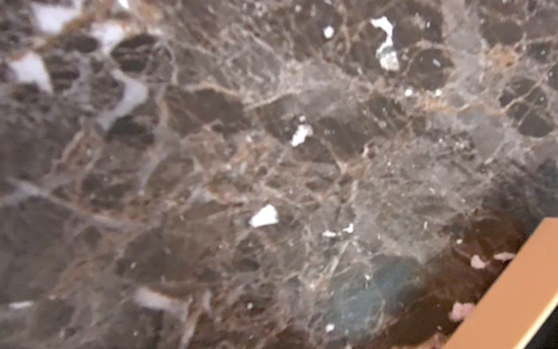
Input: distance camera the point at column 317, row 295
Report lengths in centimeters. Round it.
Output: 11
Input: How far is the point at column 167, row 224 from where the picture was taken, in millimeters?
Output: 106
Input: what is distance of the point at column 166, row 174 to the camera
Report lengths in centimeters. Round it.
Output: 11
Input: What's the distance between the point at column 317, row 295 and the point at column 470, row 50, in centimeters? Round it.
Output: 7
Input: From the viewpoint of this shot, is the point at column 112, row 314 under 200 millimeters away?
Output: yes
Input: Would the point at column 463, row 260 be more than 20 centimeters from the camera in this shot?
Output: no
